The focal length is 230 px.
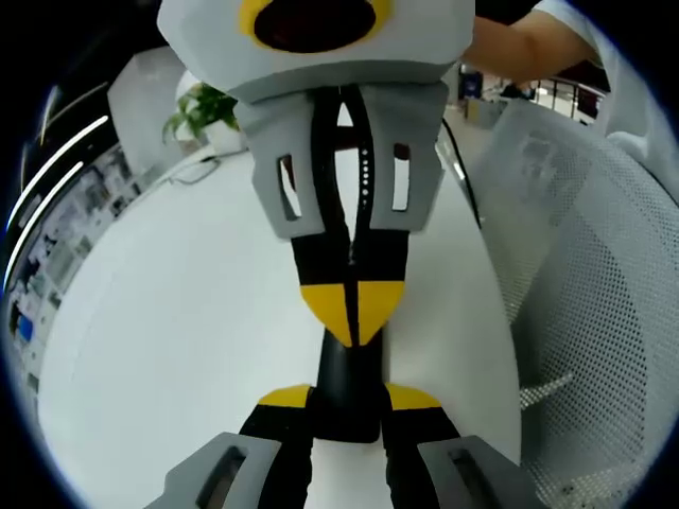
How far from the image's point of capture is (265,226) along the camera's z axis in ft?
0.824

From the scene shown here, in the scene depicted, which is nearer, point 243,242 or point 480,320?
point 480,320

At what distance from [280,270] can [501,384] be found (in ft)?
0.657

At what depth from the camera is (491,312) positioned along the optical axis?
5.77 inches

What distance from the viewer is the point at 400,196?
0.263 m

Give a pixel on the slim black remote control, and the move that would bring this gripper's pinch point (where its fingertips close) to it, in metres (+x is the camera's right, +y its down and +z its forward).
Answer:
(348, 387), offset (0.001, 0.014, -0.009)

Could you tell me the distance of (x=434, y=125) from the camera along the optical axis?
6.7cm

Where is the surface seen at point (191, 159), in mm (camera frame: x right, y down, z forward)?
(-741, -524, 745)

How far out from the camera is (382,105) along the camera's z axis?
0.207 feet

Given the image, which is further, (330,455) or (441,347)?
(441,347)

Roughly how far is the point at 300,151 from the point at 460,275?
157 millimetres

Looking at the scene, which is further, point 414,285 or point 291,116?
point 414,285

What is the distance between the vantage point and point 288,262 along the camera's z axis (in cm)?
20.5

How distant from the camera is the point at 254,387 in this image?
12.9 centimetres

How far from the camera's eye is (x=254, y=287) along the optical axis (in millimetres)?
189

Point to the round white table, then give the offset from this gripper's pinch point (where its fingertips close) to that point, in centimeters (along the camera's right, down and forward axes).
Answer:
(191, 319), offset (-14.9, -0.6, 4.6)

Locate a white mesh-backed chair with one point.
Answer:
(594, 276)

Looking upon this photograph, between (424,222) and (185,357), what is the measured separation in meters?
0.206

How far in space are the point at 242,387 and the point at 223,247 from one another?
17.1 cm

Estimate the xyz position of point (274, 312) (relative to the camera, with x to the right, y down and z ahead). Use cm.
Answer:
(-6.1, 3.1, 17.0)
